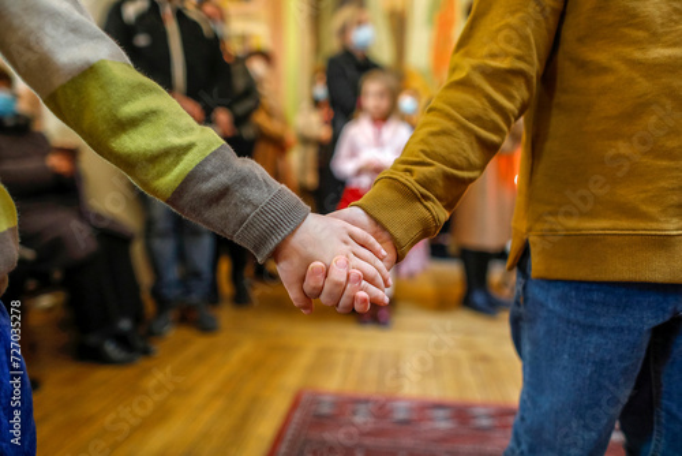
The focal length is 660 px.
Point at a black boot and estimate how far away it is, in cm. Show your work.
Pixel: (478, 281)
Edges: (472, 250), (483, 313)
Size in pixels = sqrt((483 - 472)^2 + (313 - 250)^2) = 64 px
True size ≈ 29.7 cm
Distance from the camera = focal length * true size / size in pixels = 660 * 29.7 / 64 = 306.3 cm
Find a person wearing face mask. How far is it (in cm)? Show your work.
Pixel: (345, 90)
Edges: (323, 210), (359, 8)
Size in pixels = sqrt((359 - 323)^2 + (210 - 8)^2) = 205 px
True size ≈ 100.1 cm
Distance from the camera = focal length * true size / size in pixels = 660 * 100.1 / 205 = 322.3 cm
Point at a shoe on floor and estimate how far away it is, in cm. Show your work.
Pixel: (105, 352)
Edges: (77, 350), (138, 355)
Size in pixels = sqrt((138 - 77)^2 + (355 - 350)^2) = 61 px
True size ≈ 22.2 cm
Distance from the camera = focal length * true size / size in pixels = 660 * 22.2 / 61 = 240.2 cm
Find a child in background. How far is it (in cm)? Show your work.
Pixel: (373, 154)
Edges: (373, 70), (381, 324)
Size in pixels = sqrt((381 - 373)^2 + (324 - 70)^2) = 254 px
True size ≈ 108.7 cm
Distance from the camera = focal length * true size / size in pixels = 660 * 108.7 / 254 = 282.4 cm
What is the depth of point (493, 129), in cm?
125.2
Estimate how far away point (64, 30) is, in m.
1.112
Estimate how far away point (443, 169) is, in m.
1.245
